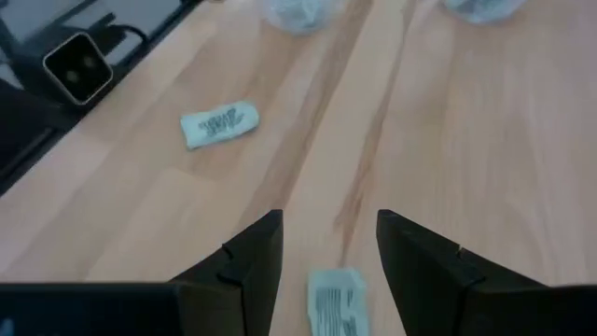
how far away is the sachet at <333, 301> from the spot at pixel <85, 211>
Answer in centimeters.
Approximately 16.9 cm.
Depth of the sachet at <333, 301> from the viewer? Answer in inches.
Around 6.6 in.
